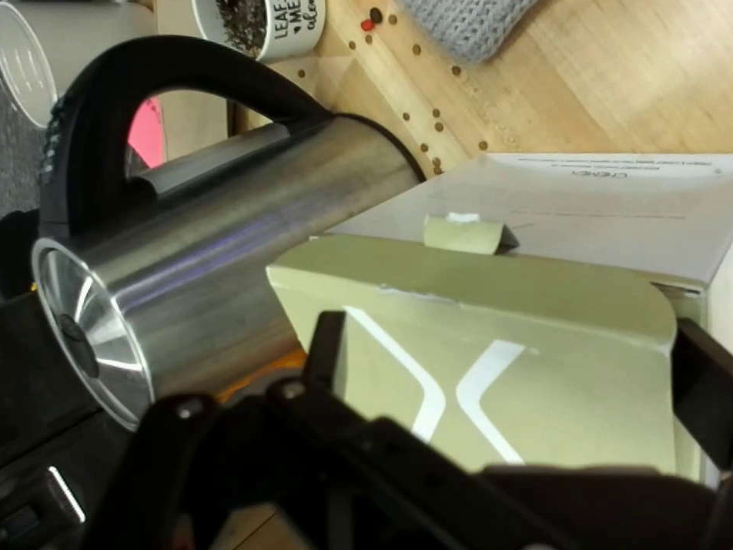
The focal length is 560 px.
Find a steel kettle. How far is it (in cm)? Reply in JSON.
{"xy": [160, 243], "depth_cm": 29.3}
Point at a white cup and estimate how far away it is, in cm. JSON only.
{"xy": [50, 36], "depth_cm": 43.4}
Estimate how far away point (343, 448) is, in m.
0.089
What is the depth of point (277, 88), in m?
0.375
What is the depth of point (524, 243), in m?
0.209
